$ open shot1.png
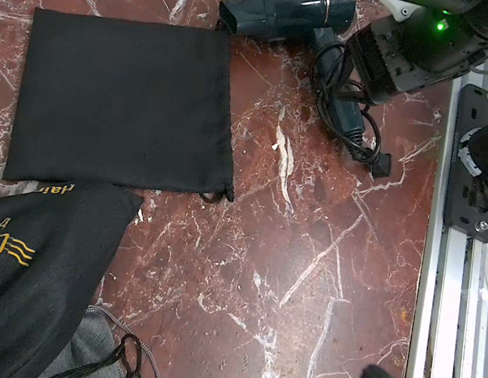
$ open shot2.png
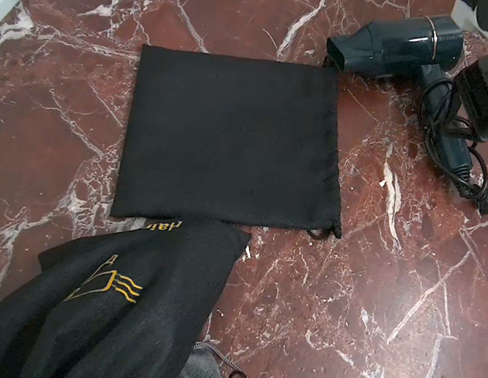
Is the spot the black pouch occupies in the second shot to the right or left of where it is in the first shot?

right

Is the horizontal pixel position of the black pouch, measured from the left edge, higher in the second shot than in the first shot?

yes

